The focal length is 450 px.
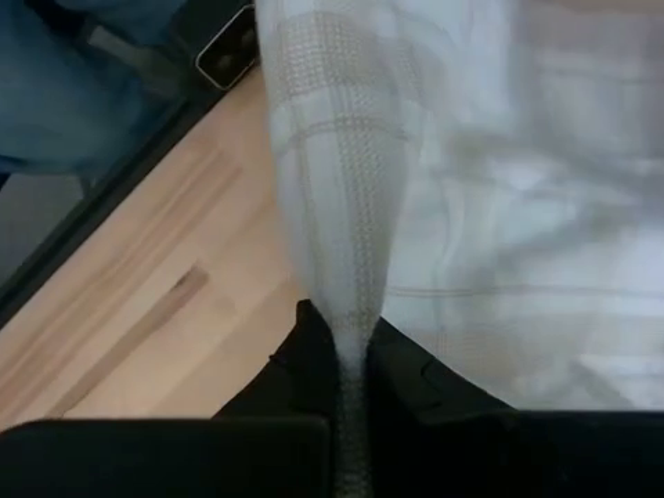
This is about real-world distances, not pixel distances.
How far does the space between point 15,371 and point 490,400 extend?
0.340 meters

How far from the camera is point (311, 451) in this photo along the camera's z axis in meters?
0.036

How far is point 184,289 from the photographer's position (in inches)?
11.10

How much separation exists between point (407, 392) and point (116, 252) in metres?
0.267

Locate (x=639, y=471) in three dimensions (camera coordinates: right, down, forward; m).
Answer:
(0.026, 0.019, 0.039)

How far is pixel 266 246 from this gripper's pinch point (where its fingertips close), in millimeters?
173

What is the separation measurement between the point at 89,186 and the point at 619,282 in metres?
0.319

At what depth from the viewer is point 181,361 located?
0.285 metres

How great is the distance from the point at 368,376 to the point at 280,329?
206 mm

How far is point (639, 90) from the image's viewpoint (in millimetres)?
249

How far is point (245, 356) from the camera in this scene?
281mm

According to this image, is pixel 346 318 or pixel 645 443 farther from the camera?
pixel 346 318

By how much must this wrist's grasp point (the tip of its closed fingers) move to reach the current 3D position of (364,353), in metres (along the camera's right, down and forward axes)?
(0.001, 0.000, -0.028)

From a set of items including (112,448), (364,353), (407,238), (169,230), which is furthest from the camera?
(169,230)

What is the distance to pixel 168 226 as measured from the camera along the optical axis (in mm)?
280

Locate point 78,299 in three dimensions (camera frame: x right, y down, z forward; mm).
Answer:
(-169, 34, 289)

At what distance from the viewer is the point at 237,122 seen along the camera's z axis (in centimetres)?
27.3

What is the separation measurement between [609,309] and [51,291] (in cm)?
33.8

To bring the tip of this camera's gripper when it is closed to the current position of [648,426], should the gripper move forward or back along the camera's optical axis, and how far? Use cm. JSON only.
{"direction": "back", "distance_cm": 7.2}

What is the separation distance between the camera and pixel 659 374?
249mm

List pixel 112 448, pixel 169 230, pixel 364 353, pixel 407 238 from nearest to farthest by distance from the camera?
1. pixel 112 448
2. pixel 364 353
3. pixel 407 238
4. pixel 169 230

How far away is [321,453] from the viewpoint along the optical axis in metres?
0.036

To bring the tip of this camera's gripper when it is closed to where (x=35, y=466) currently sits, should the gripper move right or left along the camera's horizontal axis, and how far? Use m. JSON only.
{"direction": "left", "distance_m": 0.029}

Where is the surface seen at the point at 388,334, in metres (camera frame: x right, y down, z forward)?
(0.011, 0.016, 0.087)

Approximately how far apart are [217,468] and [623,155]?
27.8 centimetres

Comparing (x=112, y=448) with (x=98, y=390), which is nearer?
(x=112, y=448)
